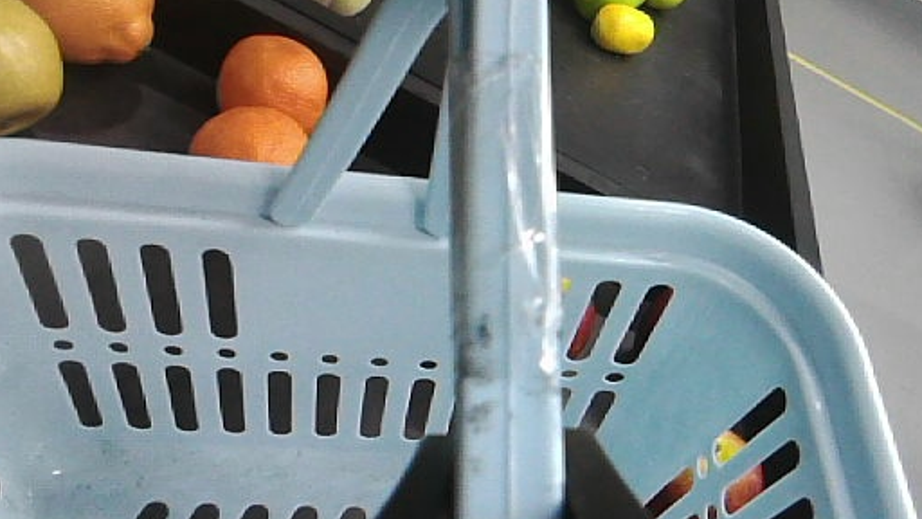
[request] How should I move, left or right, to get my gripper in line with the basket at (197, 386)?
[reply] Left
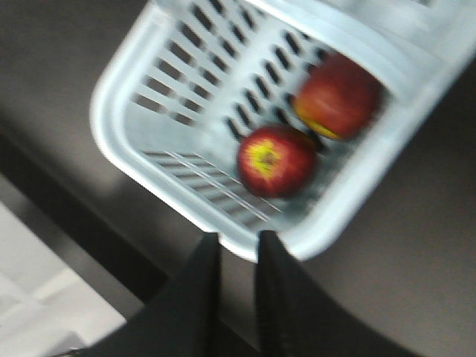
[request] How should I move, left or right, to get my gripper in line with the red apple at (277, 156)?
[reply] Right
